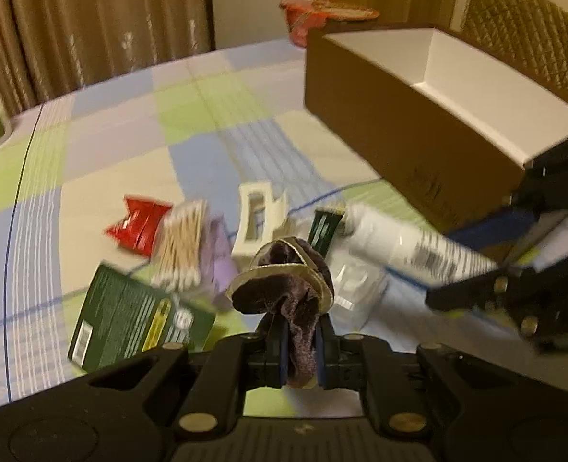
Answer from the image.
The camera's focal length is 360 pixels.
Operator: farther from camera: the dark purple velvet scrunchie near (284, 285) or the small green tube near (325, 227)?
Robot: the small green tube
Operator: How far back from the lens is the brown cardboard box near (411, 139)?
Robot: 12.2 inches
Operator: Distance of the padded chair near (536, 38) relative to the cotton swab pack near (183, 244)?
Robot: 35.5 inches
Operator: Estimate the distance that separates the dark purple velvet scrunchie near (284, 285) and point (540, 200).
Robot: 6.4 inches
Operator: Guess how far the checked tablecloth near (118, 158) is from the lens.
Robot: 16.0 inches
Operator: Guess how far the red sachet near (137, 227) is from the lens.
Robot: 12.0 inches
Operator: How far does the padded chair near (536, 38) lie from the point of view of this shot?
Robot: 24.1 inches
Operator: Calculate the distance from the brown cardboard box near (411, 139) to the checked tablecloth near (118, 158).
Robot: 13.3 inches
